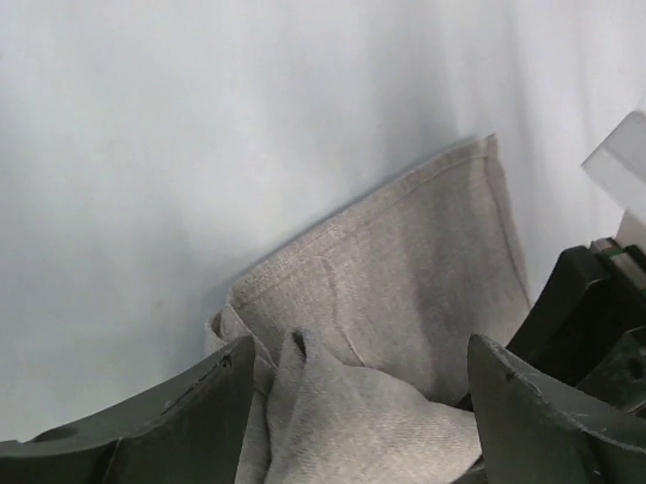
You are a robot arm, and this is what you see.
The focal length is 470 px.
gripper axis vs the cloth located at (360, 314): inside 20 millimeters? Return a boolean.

False

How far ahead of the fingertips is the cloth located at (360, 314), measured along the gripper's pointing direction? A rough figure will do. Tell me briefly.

About 44 millimeters.

